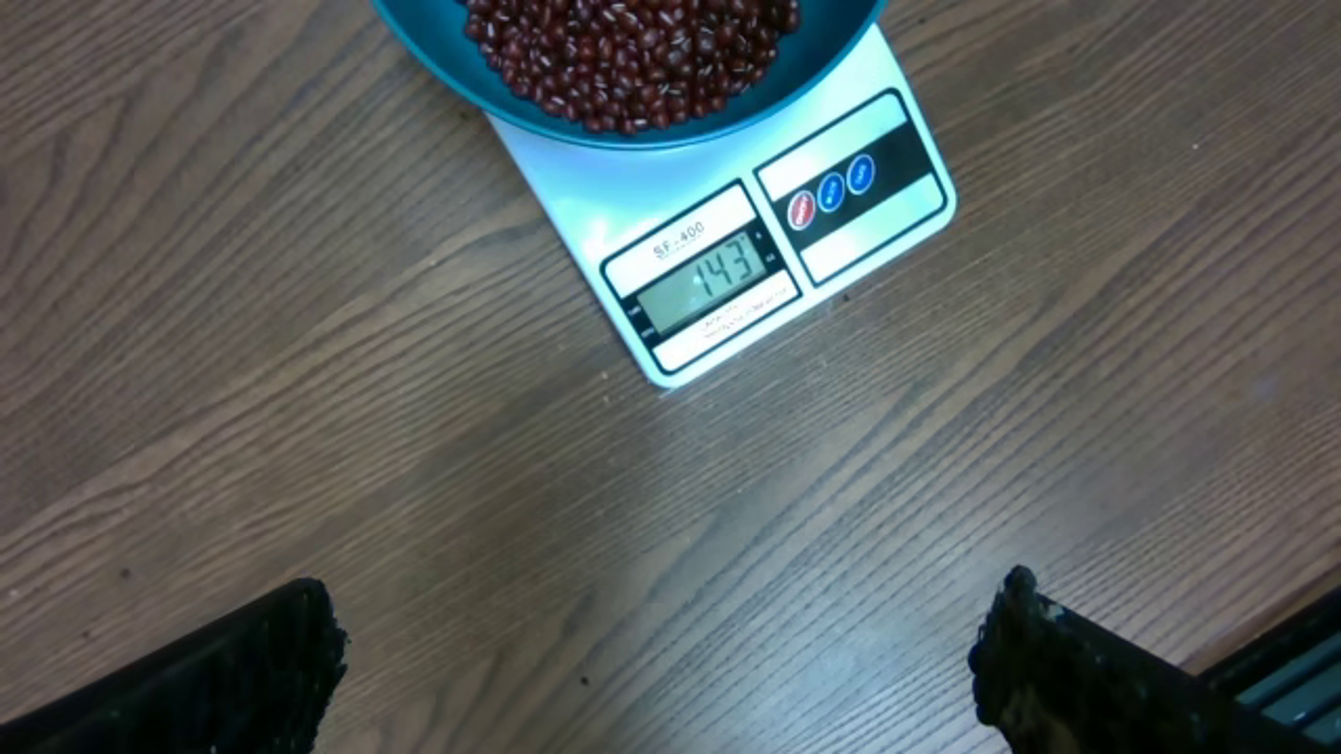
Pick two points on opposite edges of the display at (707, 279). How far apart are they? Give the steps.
Real size: about 5.3 cm
Opposite edges: (648, 317), (756, 250)
Size in pixels = sqrt((756 - 648)^2 + (317 - 250)^2) = 127 px
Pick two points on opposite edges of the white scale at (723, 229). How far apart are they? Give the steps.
Real size: about 15.3 cm
Opposite edges: (577, 260), (898, 67)
Size in pixels = sqrt((898 - 577)^2 + (260 - 67)^2) = 375 px
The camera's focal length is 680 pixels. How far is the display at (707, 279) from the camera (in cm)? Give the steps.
Distance = focal length * real size / size in pixels = 680 * 5.3 / 127 = 28.4 cm
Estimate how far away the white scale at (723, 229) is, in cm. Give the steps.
Distance = focal length * real size / size in pixels = 680 * 15.3 / 375 = 27.7 cm
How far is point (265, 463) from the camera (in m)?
0.297
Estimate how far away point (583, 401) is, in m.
0.304
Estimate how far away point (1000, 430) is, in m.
0.318
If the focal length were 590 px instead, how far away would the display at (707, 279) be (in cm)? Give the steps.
Distance = focal length * real size / size in pixels = 590 * 5.3 / 127 = 24.6 cm
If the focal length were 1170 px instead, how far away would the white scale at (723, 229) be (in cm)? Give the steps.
Distance = focal length * real size / size in pixels = 1170 * 15.3 / 375 = 47.7 cm
